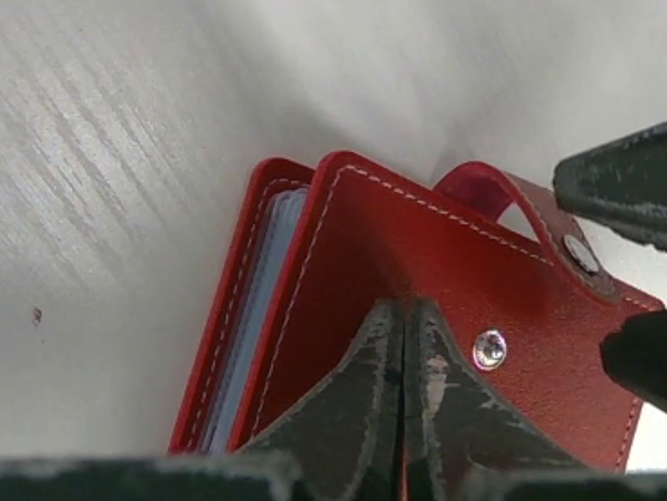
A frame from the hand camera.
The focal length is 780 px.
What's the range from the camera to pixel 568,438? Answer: 0.178 m
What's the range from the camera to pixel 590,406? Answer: 0.179 m
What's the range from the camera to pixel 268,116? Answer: 0.155 m
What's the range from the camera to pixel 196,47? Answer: 0.147 m
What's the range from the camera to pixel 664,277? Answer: 0.223 m
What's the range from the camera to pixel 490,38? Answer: 0.181 m
